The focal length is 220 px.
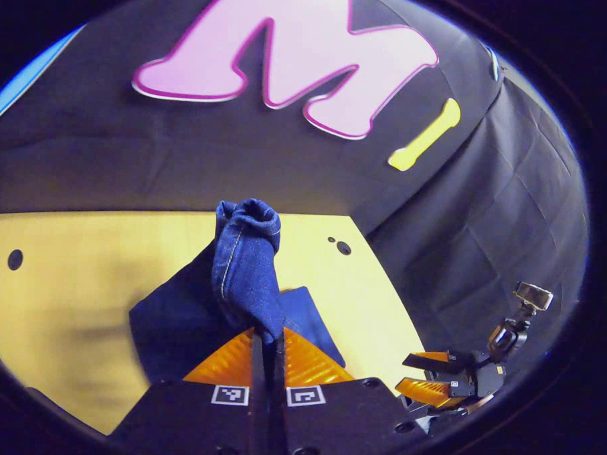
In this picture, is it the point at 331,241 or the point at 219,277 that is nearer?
the point at 219,277

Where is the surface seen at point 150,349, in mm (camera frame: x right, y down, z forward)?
(-213, 204, 201)

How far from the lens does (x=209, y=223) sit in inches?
16.85

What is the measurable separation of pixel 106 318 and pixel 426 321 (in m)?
1.048

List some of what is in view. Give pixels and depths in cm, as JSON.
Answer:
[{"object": "bunched cuffs", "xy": [247, 256], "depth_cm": 12.9}]

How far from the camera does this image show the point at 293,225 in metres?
0.573

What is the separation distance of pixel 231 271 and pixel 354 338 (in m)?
0.446

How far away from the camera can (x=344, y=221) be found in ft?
2.398

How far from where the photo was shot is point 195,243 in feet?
1.257

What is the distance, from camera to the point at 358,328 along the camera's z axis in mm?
461

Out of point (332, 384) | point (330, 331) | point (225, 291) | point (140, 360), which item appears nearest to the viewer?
point (332, 384)

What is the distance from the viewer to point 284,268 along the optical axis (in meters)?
0.470

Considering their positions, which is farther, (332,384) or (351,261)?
(351,261)

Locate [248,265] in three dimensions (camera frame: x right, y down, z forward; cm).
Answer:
(-3.3, 2.7, 12.7)

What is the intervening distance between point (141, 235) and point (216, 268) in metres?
0.323

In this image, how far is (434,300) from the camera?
73.2 centimetres

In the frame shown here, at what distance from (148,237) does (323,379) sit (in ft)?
1.326

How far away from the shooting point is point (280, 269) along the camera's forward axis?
1.514ft
